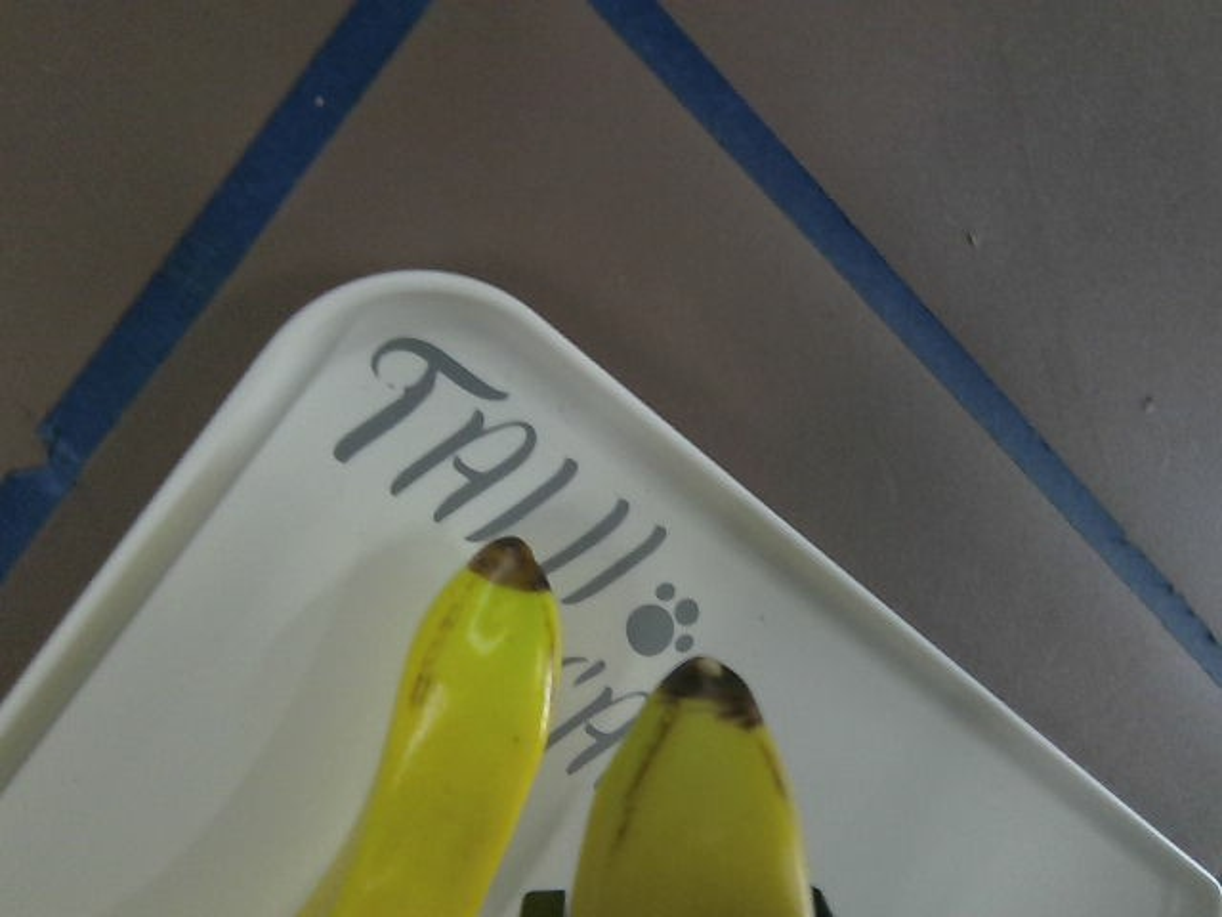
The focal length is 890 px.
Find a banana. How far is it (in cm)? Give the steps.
Position in the image: (688, 803)
Edges: (596, 787), (789, 787)
Size in the image = 789 - 596 = 193 px
Physical size ≈ 3.1 cm
Distance from the camera = focal length * physical size / size in the image = 890 * 3.1 / 193 = 14.3 cm
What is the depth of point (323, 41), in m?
0.157
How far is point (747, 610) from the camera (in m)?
0.223
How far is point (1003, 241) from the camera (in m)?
0.213
